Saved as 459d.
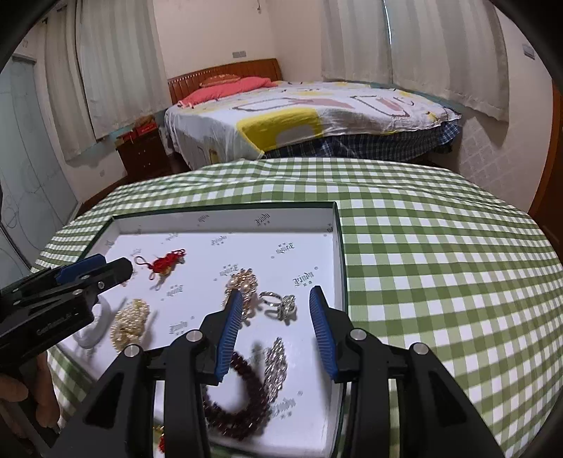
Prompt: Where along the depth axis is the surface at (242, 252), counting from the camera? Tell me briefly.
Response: 8.7 in.

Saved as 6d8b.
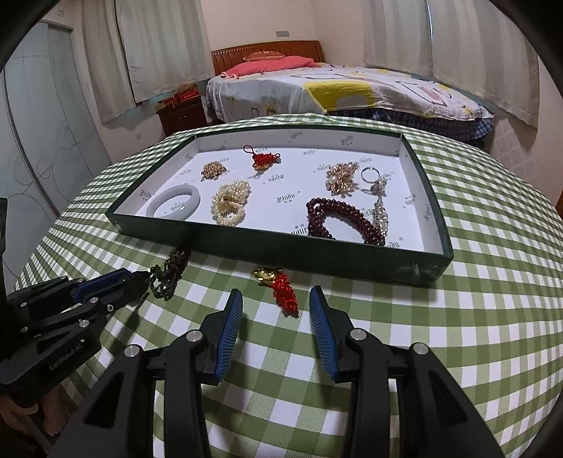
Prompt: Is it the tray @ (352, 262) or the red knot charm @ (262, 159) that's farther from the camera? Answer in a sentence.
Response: The more distant is the red knot charm.

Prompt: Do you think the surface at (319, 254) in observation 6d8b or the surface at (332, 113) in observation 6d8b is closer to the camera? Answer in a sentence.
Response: The surface at (319, 254) in observation 6d8b is nearer the lens.

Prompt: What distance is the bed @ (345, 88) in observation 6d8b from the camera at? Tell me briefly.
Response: Looks like 17.7 in.

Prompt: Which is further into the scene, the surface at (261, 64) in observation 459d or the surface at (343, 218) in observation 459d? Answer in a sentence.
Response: The surface at (261, 64) in observation 459d is the farther one.

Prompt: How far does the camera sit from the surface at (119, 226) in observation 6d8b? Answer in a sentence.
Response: The surface at (119, 226) in observation 6d8b sits about 7.9 in away.

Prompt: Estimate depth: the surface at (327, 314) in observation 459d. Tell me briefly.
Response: 3.7 in, roughly.

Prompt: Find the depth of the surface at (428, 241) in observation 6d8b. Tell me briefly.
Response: 5.4 in.

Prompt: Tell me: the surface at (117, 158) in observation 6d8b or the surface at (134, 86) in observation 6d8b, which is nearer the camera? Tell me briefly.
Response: The surface at (134, 86) in observation 6d8b.

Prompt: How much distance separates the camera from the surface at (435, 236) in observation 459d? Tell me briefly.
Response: Close to 7.8 in.

